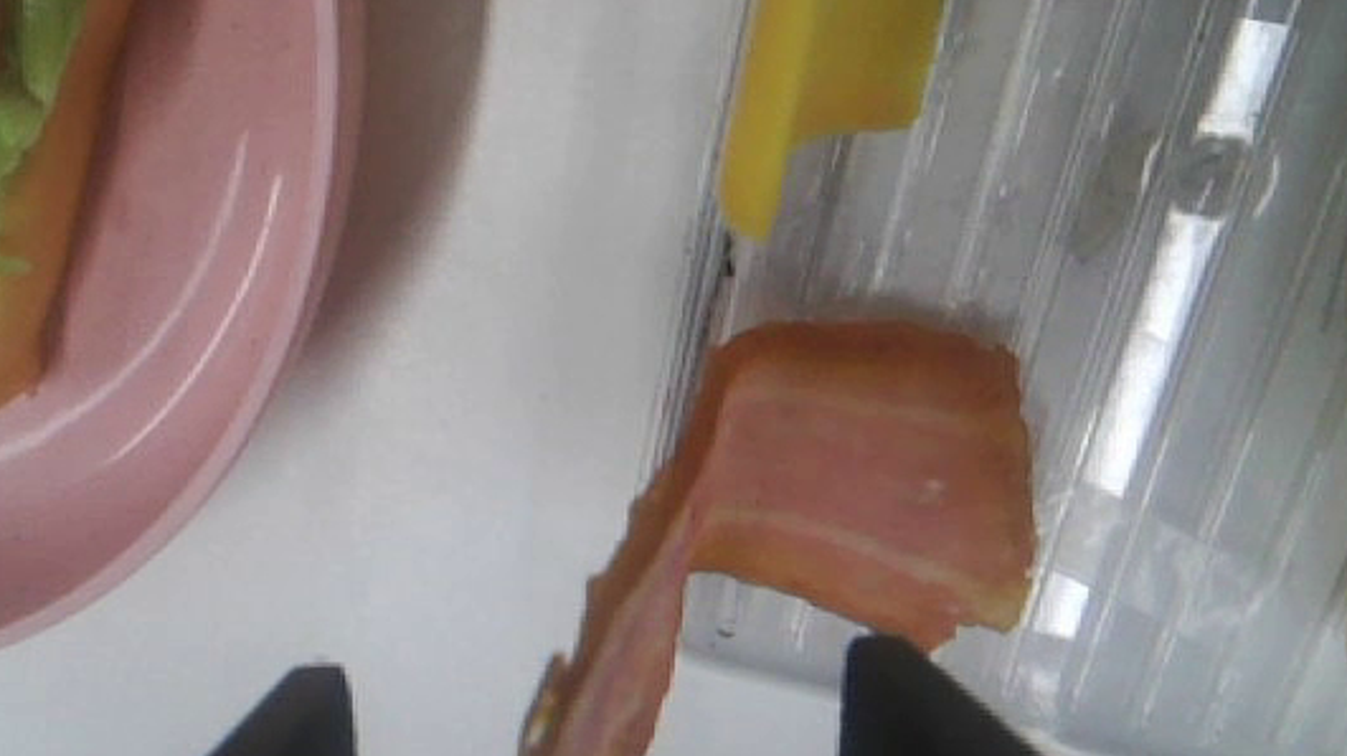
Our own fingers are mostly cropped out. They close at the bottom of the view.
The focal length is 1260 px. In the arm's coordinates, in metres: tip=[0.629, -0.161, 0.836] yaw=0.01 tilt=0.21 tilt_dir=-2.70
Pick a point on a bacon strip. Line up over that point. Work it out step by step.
Bacon strip: at (845, 473)
Where the gripper would land: (576, 735)
Offset right in the picture: about 0.028 m
Offset up in the picture: about -0.006 m, ignoring height (the point only appears above the landing spot because of the viewpoint)
Picture right, in the arm's axes = (cos(yaw), sin(yaw)) = (cos(0.01), sin(0.01)) = (1.000, 0.010)
Picture up, in the arm's axes = (-sin(yaw), cos(yaw)) = (-0.010, 1.000)
Move = offset right * picture right + offset up * picture up = 0.028 * (1.000, 0.010) + (-0.006) * (-0.010, 1.000) = (0.028, -0.006) m
New position = tip + move = (0.629, -0.161) + (0.028, -0.006) = (0.657, -0.167) m
Length of the move = sqrt(0.028^2 + (-0.006)^2) = 0.029 m
Lined up before moving (within 0.02 m)? 0.029 >= 0.02, so no
